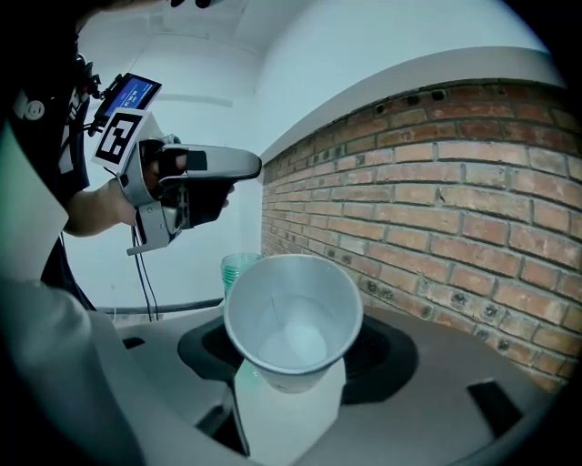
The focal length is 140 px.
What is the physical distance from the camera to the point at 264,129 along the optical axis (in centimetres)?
76.9

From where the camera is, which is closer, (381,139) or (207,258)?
(381,139)

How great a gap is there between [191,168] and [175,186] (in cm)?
3.3

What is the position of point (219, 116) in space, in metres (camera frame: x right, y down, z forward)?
(-0.711, -1.143, 0.984)

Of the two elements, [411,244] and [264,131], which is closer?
[411,244]

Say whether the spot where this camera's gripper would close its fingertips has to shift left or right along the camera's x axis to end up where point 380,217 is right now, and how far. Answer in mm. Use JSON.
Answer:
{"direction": "right", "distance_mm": 265}

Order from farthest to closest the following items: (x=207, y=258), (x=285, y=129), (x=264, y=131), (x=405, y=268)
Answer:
1. (x=207, y=258)
2. (x=264, y=131)
3. (x=285, y=129)
4. (x=405, y=268)

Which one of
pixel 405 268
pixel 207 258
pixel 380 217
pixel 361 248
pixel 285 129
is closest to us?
pixel 405 268

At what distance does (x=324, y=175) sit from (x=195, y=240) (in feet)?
3.99

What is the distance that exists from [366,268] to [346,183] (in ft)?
1.00

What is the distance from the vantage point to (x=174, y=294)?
1058mm

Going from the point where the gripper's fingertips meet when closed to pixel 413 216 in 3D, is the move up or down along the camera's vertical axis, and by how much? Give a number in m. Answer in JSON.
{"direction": "up", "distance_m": 0.105}

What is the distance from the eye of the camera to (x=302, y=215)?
0.71 m

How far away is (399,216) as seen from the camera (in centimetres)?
32.2

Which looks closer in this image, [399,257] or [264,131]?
[399,257]

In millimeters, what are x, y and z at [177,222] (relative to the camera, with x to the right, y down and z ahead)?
(-132, -15, 130)

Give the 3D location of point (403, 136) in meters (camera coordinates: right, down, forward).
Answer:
(0.309, -0.280, 0.278)

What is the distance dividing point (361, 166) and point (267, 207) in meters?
0.84

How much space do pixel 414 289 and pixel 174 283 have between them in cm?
169.6

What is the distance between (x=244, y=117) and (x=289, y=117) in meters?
1.00

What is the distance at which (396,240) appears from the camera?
33.0cm

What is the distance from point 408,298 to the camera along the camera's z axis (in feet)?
0.96

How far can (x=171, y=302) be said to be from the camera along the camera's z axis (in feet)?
3.45

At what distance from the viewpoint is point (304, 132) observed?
533 millimetres

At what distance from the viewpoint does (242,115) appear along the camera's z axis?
107.1 cm

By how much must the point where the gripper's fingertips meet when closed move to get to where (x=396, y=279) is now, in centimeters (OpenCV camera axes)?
(29.7, 7.1, 22.3)

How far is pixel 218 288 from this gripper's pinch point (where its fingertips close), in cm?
150.1
